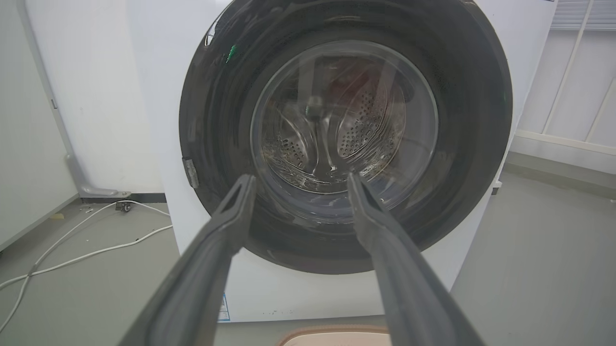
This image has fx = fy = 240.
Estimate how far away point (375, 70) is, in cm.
36.6
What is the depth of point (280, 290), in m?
0.519
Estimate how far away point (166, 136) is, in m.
0.362
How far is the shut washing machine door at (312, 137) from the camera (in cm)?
36.0
